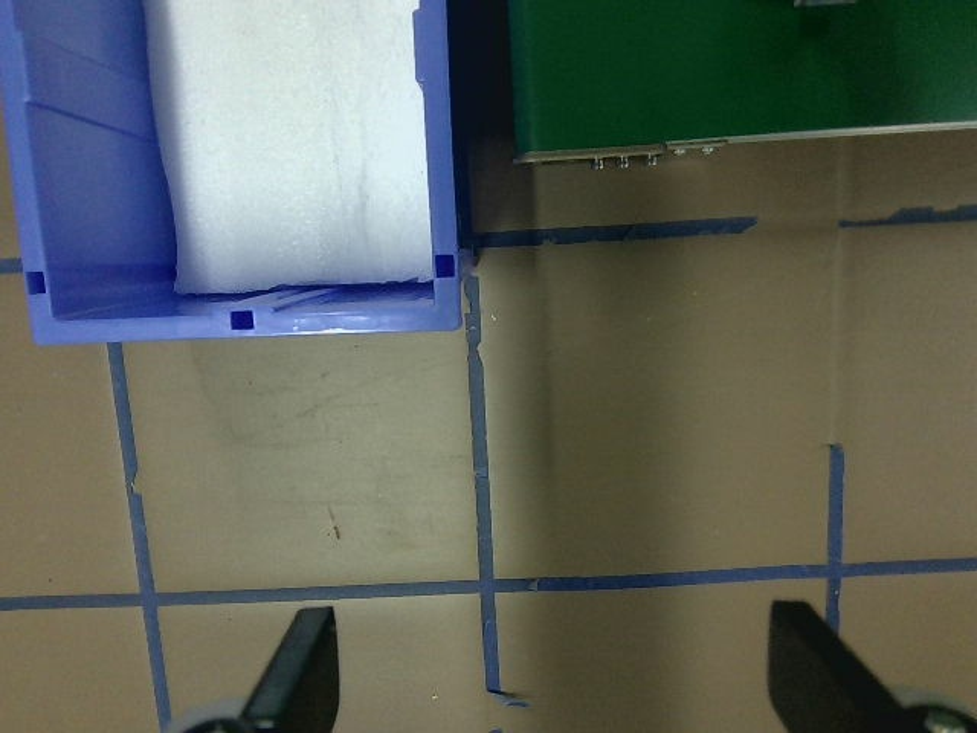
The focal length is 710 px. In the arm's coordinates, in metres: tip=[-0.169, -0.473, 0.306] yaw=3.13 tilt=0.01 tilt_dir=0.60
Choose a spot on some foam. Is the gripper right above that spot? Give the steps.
Foam: pixel (290, 103)
Spot straight below the gripper: (519, 397)
Gap right in the image ≈ -0.131 m
Gap up in the image ≈ 0.184 m
Image right, in the arm's axes = (cos(yaw), sin(yaw)) = (cos(3.13), sin(3.13)) = (-1.000, 0.012)
Image up, in the arm's axes = (-sin(yaw), cos(yaw)) = (-0.012, -1.000)
Move = gap right × image right + gap up × image up = -0.131 × (-1.000, 0.012) + 0.184 × (-0.012, -1.000) = (0.129, -0.186) m
Target = tip + move = (-0.169, -0.473) + (0.129, -0.186) = (-0.040, -0.659) m
Length of the move = √(0.129² + (-0.186)²) = 0.226 m
Lined up (within 0.02 m)? 0.226 ≥ 0.02, so no
